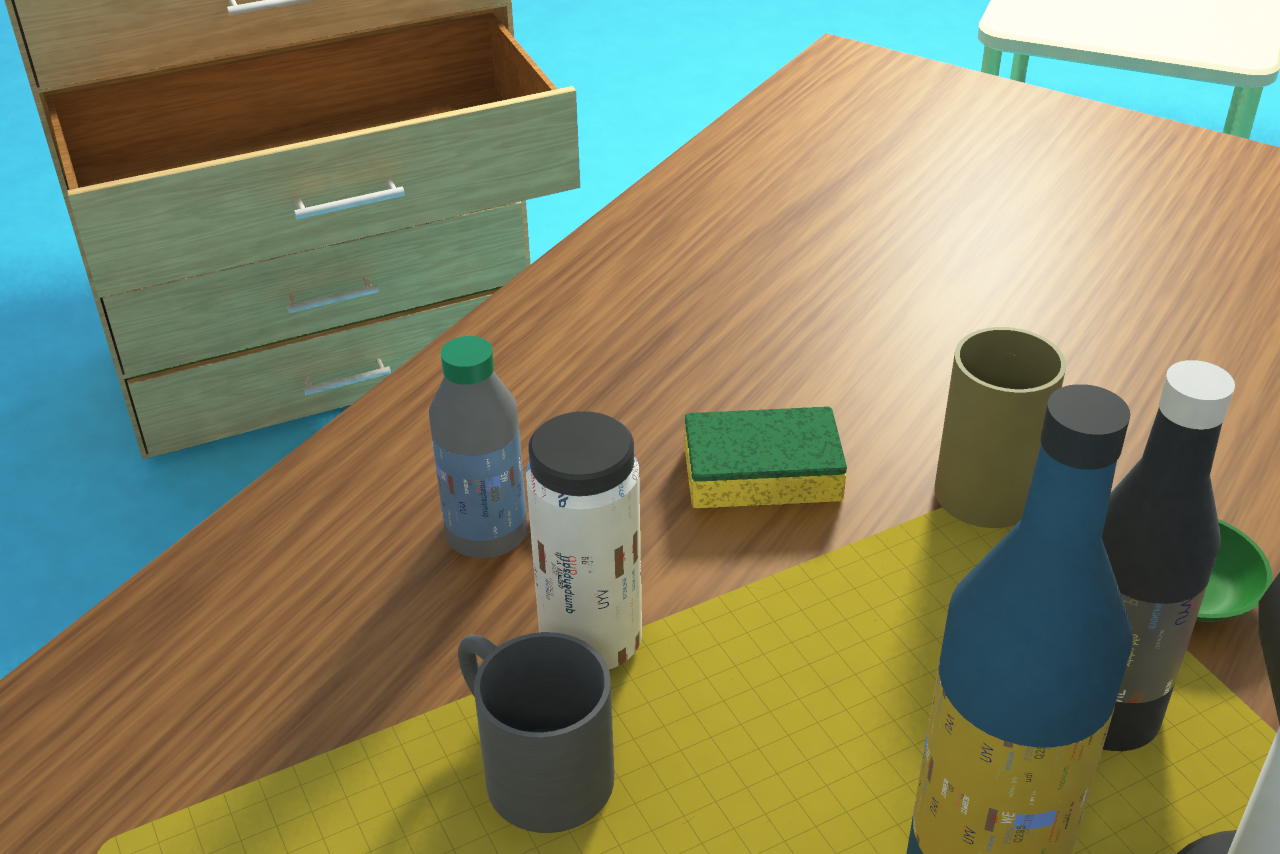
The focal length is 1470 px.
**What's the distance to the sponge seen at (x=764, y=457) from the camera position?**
~94.7 centimeters

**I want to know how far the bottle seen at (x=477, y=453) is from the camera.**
~86.8 centimeters

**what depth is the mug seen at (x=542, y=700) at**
~79.7 centimeters

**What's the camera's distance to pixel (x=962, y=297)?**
~113.5 centimeters

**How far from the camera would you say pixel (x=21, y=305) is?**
~251.8 centimeters

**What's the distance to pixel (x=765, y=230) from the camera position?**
~121.4 centimeters

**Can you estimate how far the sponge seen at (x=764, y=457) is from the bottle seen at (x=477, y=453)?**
~19.3 centimeters

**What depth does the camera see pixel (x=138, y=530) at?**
~208.1 centimeters

